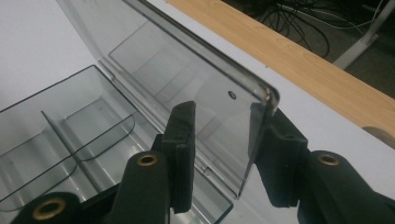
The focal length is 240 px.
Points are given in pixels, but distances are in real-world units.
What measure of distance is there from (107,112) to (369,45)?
5.405 ft

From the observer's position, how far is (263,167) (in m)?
0.09

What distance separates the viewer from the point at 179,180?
0.08 meters

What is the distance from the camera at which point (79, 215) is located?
5.9cm

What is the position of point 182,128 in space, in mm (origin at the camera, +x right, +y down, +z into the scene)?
(-5, 5, 83)

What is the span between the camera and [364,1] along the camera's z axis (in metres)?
1.42

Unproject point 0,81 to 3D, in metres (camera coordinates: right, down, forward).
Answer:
(-0.225, -0.035, 0.271)

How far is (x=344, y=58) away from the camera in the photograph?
1333 mm

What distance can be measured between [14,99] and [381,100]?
1.443 feet

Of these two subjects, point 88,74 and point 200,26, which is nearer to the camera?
point 88,74

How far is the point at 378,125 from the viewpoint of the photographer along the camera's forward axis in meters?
0.28

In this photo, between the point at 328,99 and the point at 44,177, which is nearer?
the point at 44,177

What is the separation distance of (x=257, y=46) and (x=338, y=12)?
66.31 inches

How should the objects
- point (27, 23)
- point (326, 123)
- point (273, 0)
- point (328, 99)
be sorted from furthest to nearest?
1. point (273, 0)
2. point (27, 23)
3. point (328, 99)
4. point (326, 123)

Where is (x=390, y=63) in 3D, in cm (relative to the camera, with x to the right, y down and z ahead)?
(109.7, -27.8, 133.6)

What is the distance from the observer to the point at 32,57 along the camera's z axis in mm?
296

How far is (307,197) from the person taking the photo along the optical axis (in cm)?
6.8

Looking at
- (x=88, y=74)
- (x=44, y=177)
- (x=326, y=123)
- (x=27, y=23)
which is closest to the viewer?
(x=44, y=177)

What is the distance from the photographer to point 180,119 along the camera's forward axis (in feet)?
0.29

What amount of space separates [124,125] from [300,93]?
20.1 centimetres

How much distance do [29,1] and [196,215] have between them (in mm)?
409

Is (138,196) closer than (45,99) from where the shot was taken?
Yes

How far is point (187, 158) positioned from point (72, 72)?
26.4 cm
